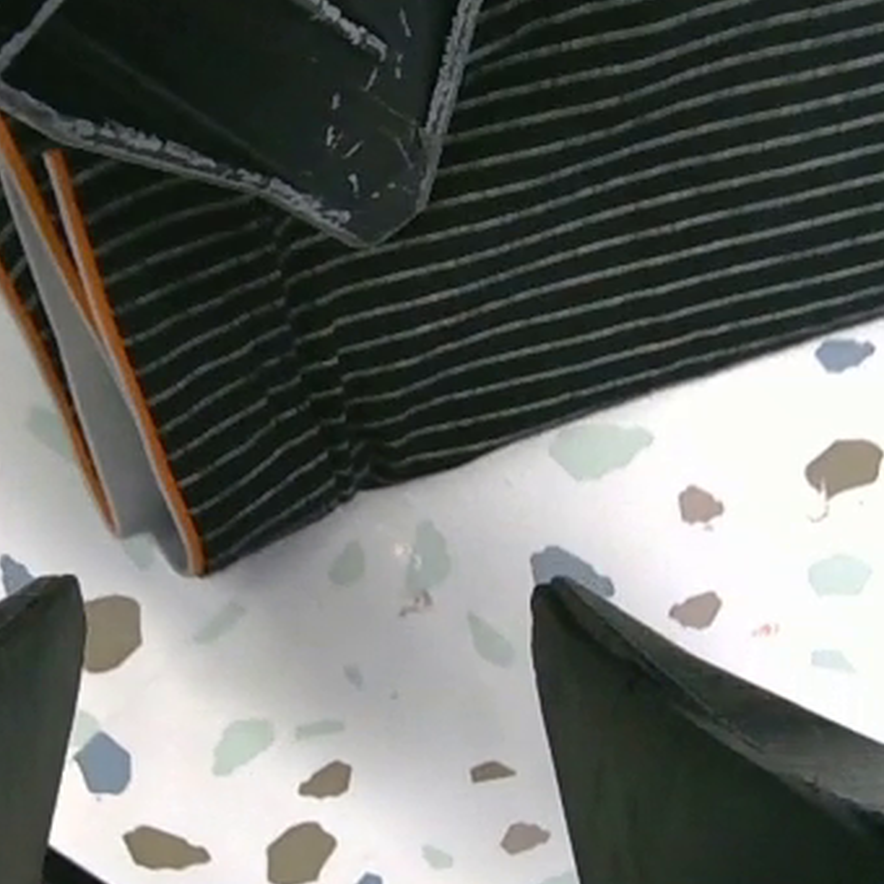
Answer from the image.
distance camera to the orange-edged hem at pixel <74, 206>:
15.4 cm
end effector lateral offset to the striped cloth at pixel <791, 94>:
right by 8.6 cm
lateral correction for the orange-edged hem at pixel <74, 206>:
left by 3.5 cm
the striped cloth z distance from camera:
17.8 cm
